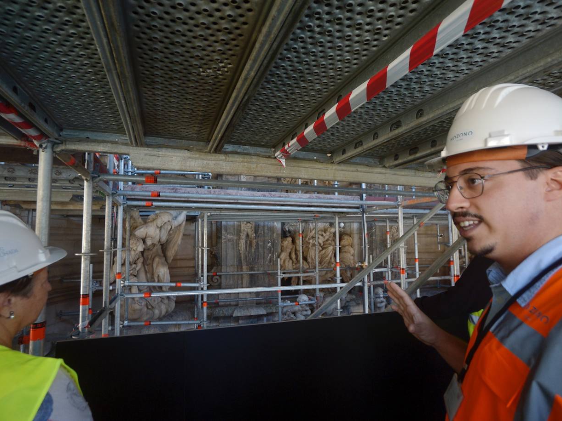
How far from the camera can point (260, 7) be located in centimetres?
91

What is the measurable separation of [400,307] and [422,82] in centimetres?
124

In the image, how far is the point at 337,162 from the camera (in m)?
2.51

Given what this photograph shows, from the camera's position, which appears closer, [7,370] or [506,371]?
[506,371]

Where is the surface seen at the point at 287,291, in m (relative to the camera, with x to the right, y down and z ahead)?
(0.23, 2.57, 9.12)

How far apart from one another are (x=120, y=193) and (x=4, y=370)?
367cm

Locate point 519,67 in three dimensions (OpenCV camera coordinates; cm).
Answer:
(96, -57, 111)

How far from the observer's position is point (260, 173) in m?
2.45

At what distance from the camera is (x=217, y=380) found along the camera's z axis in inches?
62.8

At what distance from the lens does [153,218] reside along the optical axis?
239 inches

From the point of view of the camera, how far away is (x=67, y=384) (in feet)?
2.92

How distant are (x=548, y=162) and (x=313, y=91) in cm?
100

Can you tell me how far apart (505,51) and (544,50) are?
12cm

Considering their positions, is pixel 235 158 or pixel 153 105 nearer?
pixel 153 105

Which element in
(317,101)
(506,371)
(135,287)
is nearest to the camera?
(506,371)

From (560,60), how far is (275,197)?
12.0 feet

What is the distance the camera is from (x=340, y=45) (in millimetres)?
1095

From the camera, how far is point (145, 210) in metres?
6.01

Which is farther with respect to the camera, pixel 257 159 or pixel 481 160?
pixel 257 159

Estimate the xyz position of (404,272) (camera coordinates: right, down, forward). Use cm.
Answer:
(231, 116, 525)

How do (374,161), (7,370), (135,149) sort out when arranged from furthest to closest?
(374,161)
(135,149)
(7,370)

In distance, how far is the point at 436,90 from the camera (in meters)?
1.42

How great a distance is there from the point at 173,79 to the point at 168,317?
7.03 meters
